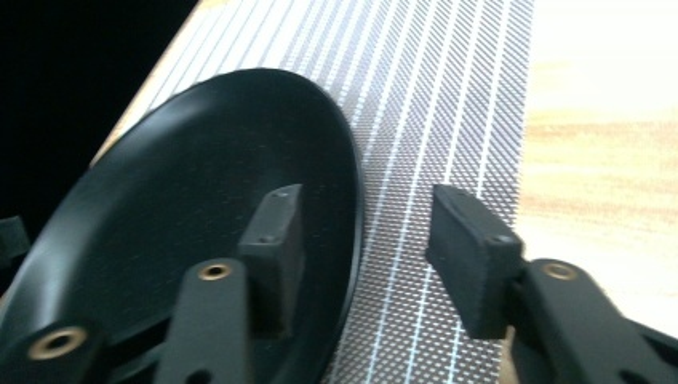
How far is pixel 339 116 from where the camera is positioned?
13.1cm

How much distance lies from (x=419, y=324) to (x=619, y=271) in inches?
2.38

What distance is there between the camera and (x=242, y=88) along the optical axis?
7.71 inches

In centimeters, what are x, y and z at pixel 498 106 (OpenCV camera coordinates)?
(6.6, -3.5, 14.4)

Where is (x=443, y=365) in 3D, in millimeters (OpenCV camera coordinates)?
(33, 54, 108)

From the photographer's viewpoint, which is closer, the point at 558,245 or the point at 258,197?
the point at 558,245

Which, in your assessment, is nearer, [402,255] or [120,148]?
[402,255]

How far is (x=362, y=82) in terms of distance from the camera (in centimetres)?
18.8

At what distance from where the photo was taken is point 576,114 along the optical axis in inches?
5.01

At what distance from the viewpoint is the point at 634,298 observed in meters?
0.095

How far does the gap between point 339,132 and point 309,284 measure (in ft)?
0.181

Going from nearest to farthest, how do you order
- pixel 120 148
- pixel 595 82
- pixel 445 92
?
pixel 595 82 → pixel 445 92 → pixel 120 148

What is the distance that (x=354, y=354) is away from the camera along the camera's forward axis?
4.77 inches

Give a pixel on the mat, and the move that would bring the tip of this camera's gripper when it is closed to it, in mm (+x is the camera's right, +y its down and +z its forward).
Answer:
(432,103), offset (34, -47, 47)

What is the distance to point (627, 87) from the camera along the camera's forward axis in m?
0.124

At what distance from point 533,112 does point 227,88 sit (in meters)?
0.157

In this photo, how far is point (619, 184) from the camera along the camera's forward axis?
0.110m

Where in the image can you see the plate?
(184,208)

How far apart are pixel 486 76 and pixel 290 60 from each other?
0.130 meters
